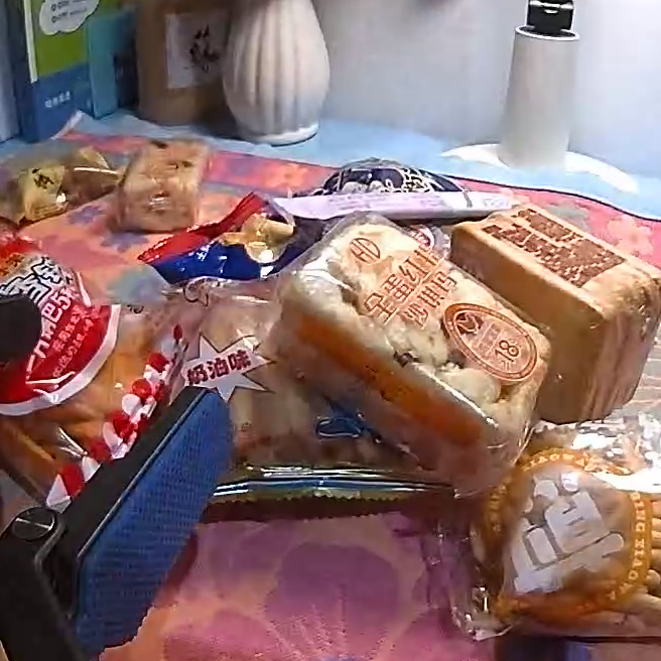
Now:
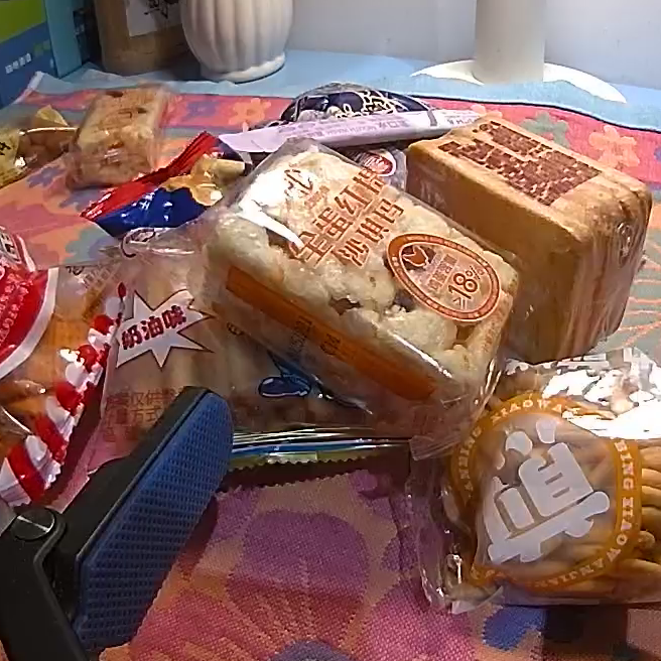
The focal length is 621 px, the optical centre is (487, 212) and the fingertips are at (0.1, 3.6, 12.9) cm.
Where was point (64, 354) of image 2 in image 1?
[120, 385]
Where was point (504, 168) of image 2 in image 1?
[540, 252]
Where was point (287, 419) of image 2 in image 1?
[335, 459]
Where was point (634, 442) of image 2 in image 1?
[645, 494]
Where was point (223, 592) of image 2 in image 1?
[260, 613]
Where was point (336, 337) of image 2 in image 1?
[398, 386]
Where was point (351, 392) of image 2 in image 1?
[399, 437]
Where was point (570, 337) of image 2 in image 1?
[591, 403]
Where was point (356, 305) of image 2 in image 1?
[416, 360]
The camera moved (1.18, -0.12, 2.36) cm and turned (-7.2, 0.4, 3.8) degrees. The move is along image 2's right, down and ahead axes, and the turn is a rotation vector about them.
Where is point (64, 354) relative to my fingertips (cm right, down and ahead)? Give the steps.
Same point in image 1: (120, 385)
Lens distortion: too large to triangulate
Depth by eye: about 15.5 cm
Right of the camera: about -13.0 cm
Down from the camera: about 4.4 cm
From the fingertips = (right, down, depth) - fingertips = (-13.0, 4.4, 15.5) - (0.1, 3.6, 12.9) = (-13.1, 0.8, 2.6) cm
Is that point where the fingertips would close? no
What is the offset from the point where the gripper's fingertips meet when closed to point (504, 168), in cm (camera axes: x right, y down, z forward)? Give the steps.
Same point in image 1: (540, 252)
Lens distortion: small
Corrected for the turn = (540, 252) rotated by (7.2, -0.4, -3.8) degrees = (536, 170)
Disparity in x = 536 - 504 = 32 px
Pixels from centre = 536 - 487 = 49 px
Depth = (focal length * move right - pixels from centre * move ahead) / disparity = (621 * 1.18 - 49 * 2.36) / 32 = (732.78 - 115.64) / 32 = 617.14 / 32 = 19.3 cm
Right of the camera = (x - centre x) * depth / focal length = (504 - 487) * 19.3 / 621 = 0.5 cm
Down from the camera = (y - centre y) * depth / focal length = (168 - 212) * 19.3 / 621 = -1.4 cm
From the fingertips = (right, down, depth) - fingertips = (0.5, -1.4, 19.3) - (0.1, 3.6, 12.9) = (0.4, -5.0, 6.4) cm
Is that point where the fingertips would close? no
